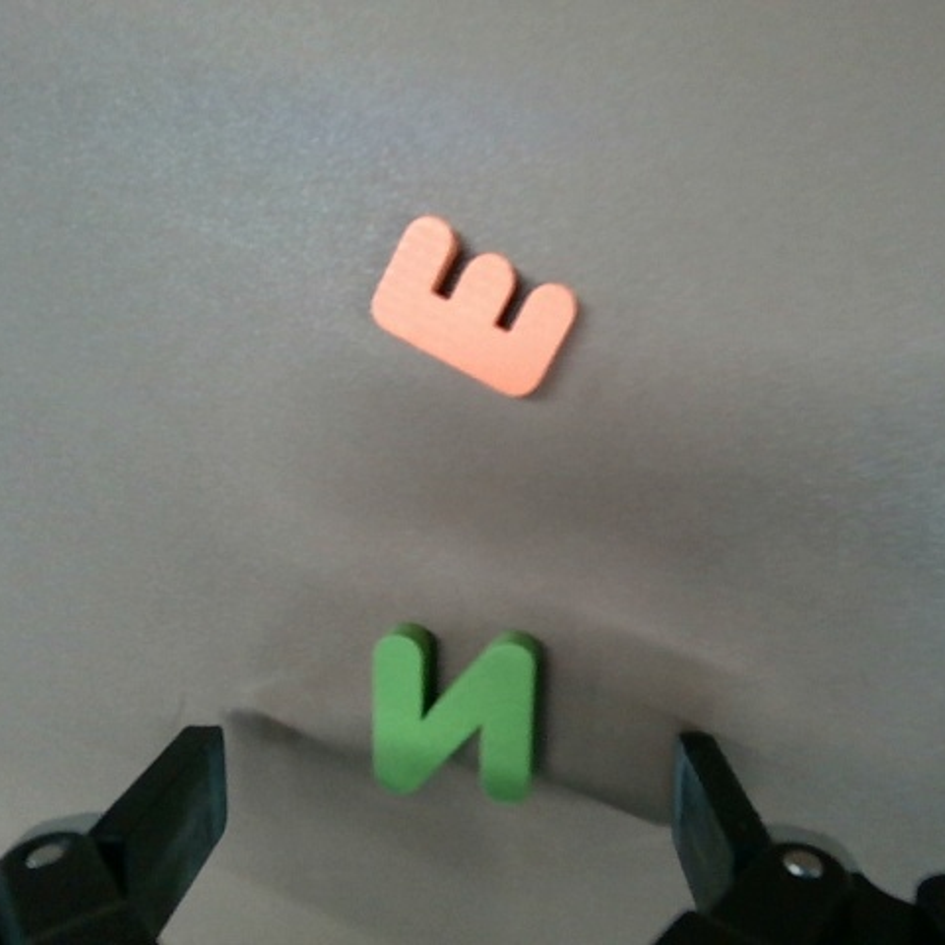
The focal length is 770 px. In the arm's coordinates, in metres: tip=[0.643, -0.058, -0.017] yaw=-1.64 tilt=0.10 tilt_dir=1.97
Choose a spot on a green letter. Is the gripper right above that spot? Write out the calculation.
Green letter: at (420, 729)
Going straight down, the gripper lands at: (450, 769)
Error right in the image: about -0.002 m
Error up in the image: about 0.018 m
Image right, in the arm's axes = (cos(yaw), sin(yaw)) = (cos(-1.64), sin(-1.64)) = (-0.069, -0.998)
Image up, in the arm's axes = (-sin(yaw), cos(yaw)) = (0.998, -0.069)
Move = error right * image right + error up * image up = -0.002 * (-0.069, -0.998) + 0.018 * (0.998, -0.069) = (0.018, 0.001) m
Goal = tip + move = (0.643, -0.058) + (0.018, 0.001) = (0.661, -0.057) m
Distance to move = sqrt(0.018^2 + 0.001^2) = 0.018 m
Lined up (within 0.02 m)? 0.018 < 0.02, so yes
